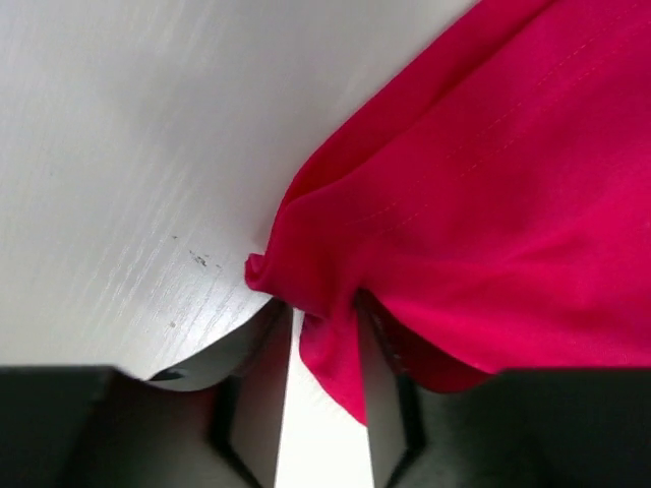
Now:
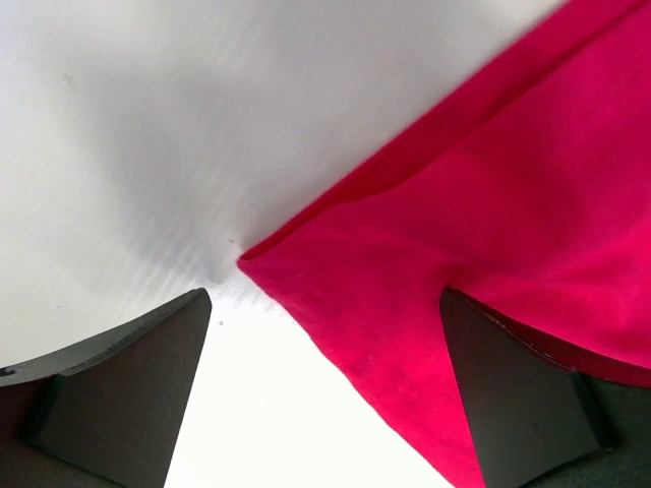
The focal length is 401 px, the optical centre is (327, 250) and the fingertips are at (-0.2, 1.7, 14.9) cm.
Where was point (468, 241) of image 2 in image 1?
[423, 229]
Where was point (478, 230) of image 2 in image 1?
[433, 217]
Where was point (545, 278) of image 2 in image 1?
[504, 261]
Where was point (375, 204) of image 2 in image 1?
[327, 196]
